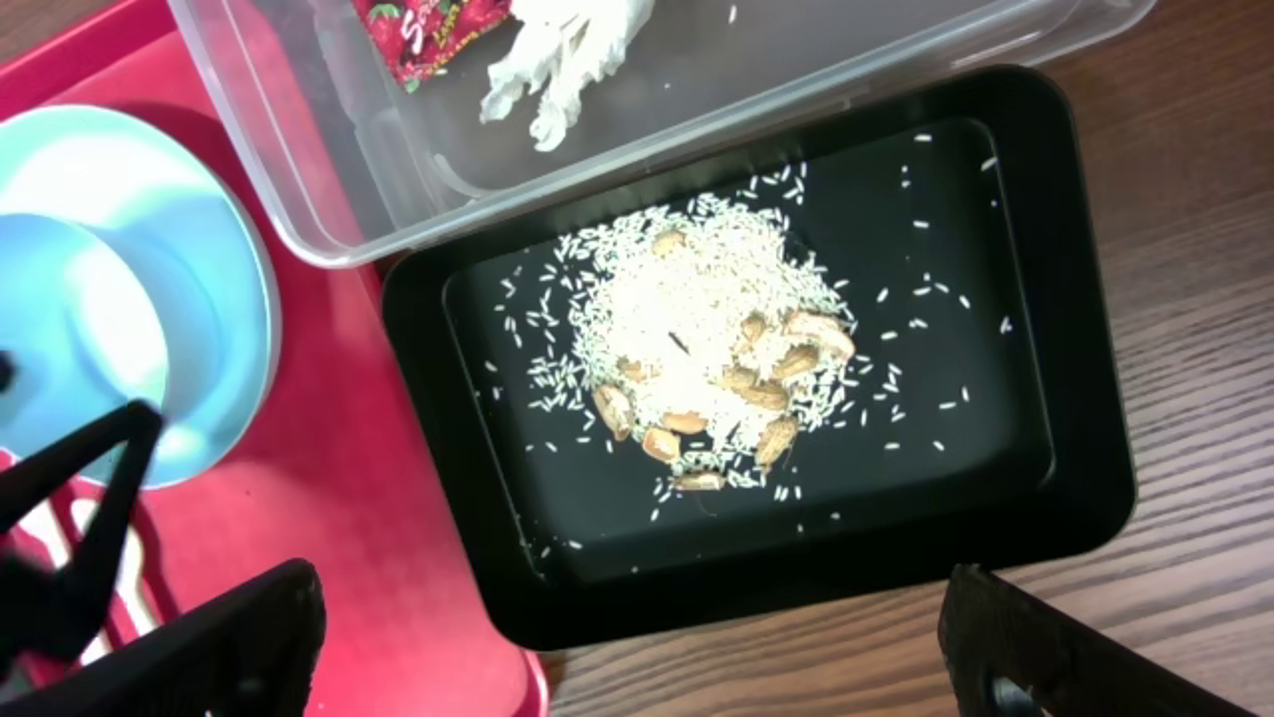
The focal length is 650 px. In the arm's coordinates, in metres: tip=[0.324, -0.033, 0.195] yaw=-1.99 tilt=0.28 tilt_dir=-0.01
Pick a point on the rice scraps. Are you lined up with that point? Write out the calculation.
Rice scraps: at (695, 349)
Going straight down, the gripper lands at: (682, 361)
Gap right in the picture ≈ 0.005 m
Gap up in the picture ≈ 0.006 m
Picture right, in the arm's axes = (cos(yaw), sin(yaw)) = (cos(-1.99), sin(-1.99)) = (-0.407, -0.913)
Picture up, in the arm's axes = (-sin(yaw), cos(yaw)) = (0.913, -0.407)
Move = gap right × picture right + gap up × picture up = 0.005 × (-0.407, -0.913) + 0.006 × (0.913, -0.407) = (0.003, -0.007) m
Goal = tip + move = (0.324, -0.033) + (0.003, -0.007) = (0.327, -0.040) m
Distance to move = √(0.003² + (-0.007)²) = 0.008 m
Lined up (within 0.02 m)? 0.008 < 0.02, so yes
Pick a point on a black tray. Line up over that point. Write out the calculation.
Black tray: at (1036, 439)
Going straight down, the gripper lands at: (682, 361)
Gap right in the picture ≈ 0.153 m
Gap up in the picture ≈ -0.031 m
Picture right, in the arm's axes = (cos(yaw), sin(yaw)) = (cos(-1.99), sin(-1.99)) = (-0.407, -0.913)
Picture up, in the arm's axes = (-sin(yaw), cos(yaw)) = (0.913, -0.407)
Move = gap right × picture right + gap up × picture up = 0.153 × (-0.407, -0.913) + (-0.031) × (0.913, -0.407) = (-0.091, -0.127) m
Goal = tip + move = (0.324, -0.033) + (-0.091, -0.127) = (0.233, -0.160) m
Distance to move = √((-0.091)² + (-0.127)²) = 0.156 m
Lined up already (within 0.02 m)? 0.156 ≥ 0.02, so no
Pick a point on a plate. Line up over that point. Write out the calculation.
Plate: at (210, 259)
Going straight down, the gripper lands at: (682, 361)
Gap right in the picture ≈ -0.222 m
Gap up in the picture ≈ 0.042 m
Picture right, in the arm's axes = (cos(yaw), sin(yaw)) = (cos(-1.99), sin(-1.99)) = (-0.407, -0.913)
Picture up, in the arm's axes = (-sin(yaw), cos(yaw)) = (0.913, -0.407)
Move = gap right × picture right + gap up × picture up = -0.222 × (-0.407, -0.913) + 0.042 × (0.913, -0.407) = (0.129, 0.186) m
Goal = tip + move = (0.324, -0.033) + (0.129, 0.186) = (0.453, 0.153) m
Distance to move = √(0.129² + 0.186²) = 0.226 m
Lined up already (within 0.02 m)? 0.226 ≥ 0.02, so no
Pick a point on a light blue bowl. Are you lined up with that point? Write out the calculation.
Light blue bowl: at (72, 317)
Going straight down, the gripper lands at: (682, 361)
Gap right in the picture ≈ -0.313 m
Gap up in the picture ≈ 0.012 m
Picture right, in the arm's axes = (cos(yaw), sin(yaw)) = (cos(-1.99), sin(-1.99)) = (-0.407, -0.913)
Picture up, in the arm's axes = (-sin(yaw), cos(yaw)) = (0.913, -0.407)
Move = gap right × picture right + gap up × picture up = -0.313 × (-0.407, -0.913) + 0.012 × (0.913, -0.407) = (0.138, 0.281) m
Goal = tip + move = (0.324, -0.033) + (0.138, 0.281) = (0.462, 0.248) m
Distance to move = √(0.138² + 0.281²) = 0.313 m
Lined up (within 0.02 m)? 0.313 ≥ 0.02, so no
